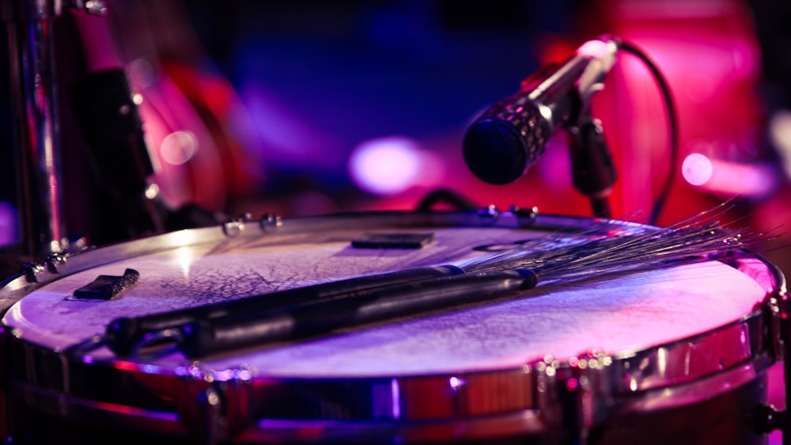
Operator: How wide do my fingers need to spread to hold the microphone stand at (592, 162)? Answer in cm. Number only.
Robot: 3.2
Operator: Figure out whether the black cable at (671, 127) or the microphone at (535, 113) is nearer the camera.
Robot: microphone
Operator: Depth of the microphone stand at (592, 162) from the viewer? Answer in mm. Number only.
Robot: 991
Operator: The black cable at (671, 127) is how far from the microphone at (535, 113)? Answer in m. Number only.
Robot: 0.218
